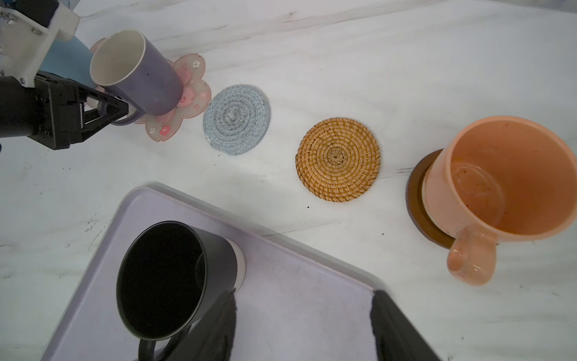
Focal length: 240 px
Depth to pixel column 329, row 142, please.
32.1 cm
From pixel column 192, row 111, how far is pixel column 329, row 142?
22.7 cm
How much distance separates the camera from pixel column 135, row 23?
49.2 cm
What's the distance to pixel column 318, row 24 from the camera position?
38.3 cm
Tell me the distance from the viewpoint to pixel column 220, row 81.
40.0 cm
